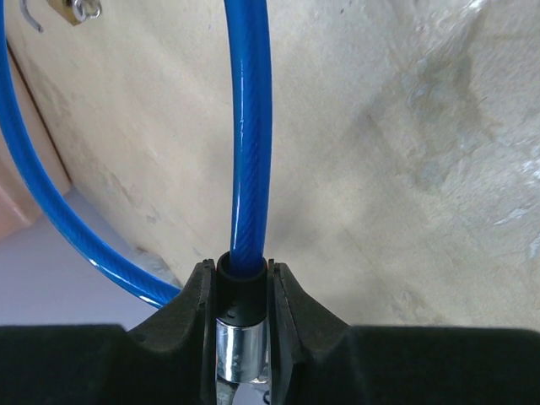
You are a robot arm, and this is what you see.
The actual distance between the lock cylinder at pixel [240, 346] and the spot at pixel [337, 26] is close to 12.7 centimeters.
The estimated depth of the lock cylinder at pixel [240, 346] from the camera is 14.4 centimeters.
Seen from the camera, the spot at pixel [122, 45] lies at a depth of 24.7 centimeters.
The estimated depth of the spot at pixel [144, 287] from the camera is 16.3 centimeters.
Measured from the camera, the spot at pixel [114, 267] is 16.7 centimeters away.
The range from the camera to the spot at pixel [208, 318] is 10.0 centimeters.
The 3D distance between the spot at pixel [144, 287] and the spot at pixel [208, 318] comes to 7.5 centimeters.
When the spot at pixel [84, 180] and the spot at pixel [519, 299] are compared by distance to the camera, the closer is the spot at pixel [519, 299].
